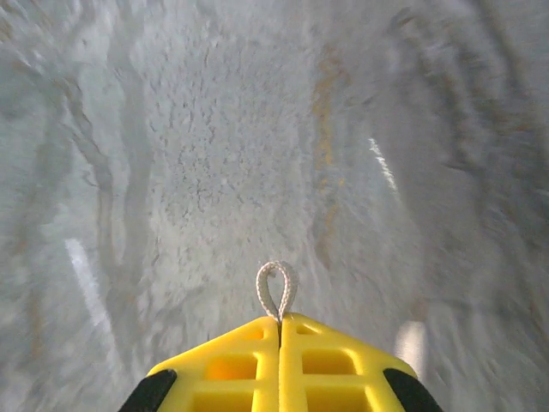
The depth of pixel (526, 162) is 19.2 centimetres.
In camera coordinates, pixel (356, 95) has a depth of 18.7 centimetres.
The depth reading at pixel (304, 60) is 18.8 centimetres.
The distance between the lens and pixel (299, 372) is 6.4 centimetres.
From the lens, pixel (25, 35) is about 17.2 centimetres away.
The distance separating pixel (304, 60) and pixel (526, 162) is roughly 14.0 centimetres.
